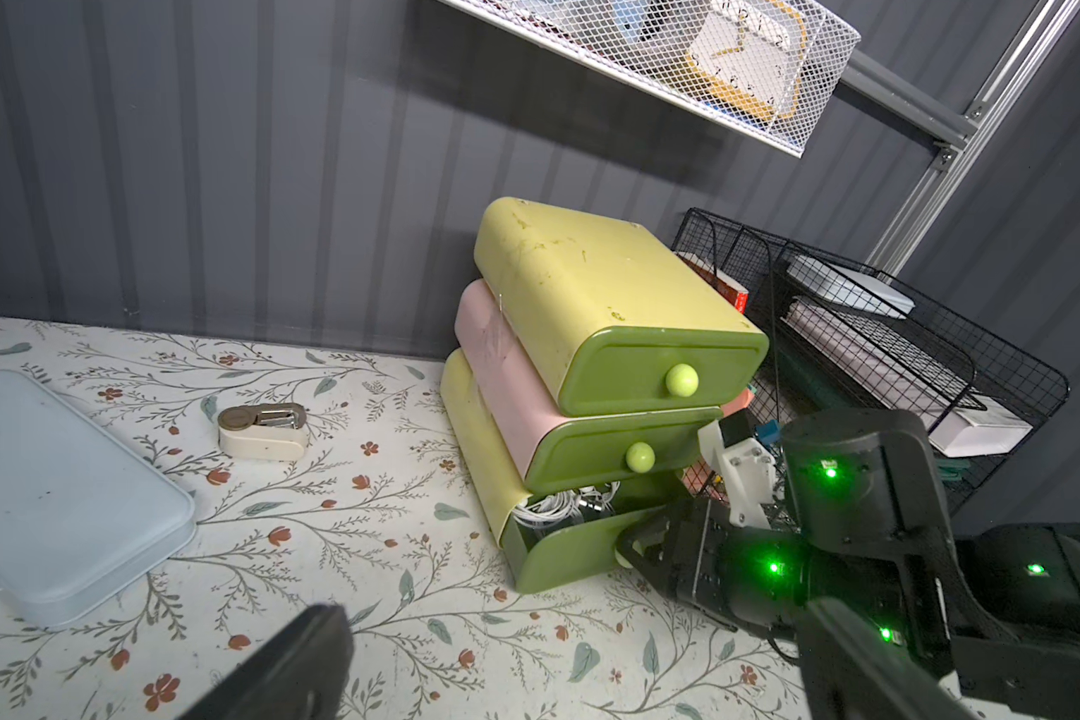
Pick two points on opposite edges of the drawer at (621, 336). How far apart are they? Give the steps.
Actual size ≈ 23.9 cm
Edge pixels: (484, 215), (700, 406)
Size in the image = √((700 − 484)² + (406 − 215)²) = 288 px
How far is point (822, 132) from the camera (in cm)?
63.7
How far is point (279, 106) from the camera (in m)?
0.437
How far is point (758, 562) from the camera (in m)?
0.300
